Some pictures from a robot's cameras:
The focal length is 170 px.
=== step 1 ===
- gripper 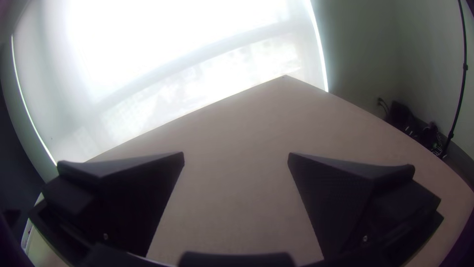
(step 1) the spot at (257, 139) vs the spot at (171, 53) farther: spot at (171, 53)
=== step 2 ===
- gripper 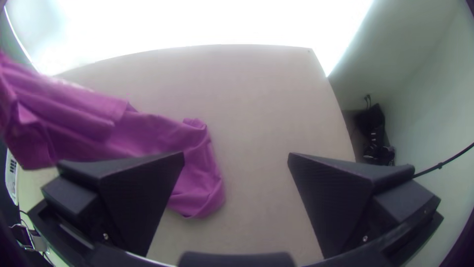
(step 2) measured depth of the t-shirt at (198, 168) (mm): 289
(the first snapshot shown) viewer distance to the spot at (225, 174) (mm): 259
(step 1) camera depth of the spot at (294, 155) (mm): 99
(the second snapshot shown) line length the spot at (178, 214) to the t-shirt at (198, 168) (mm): 97
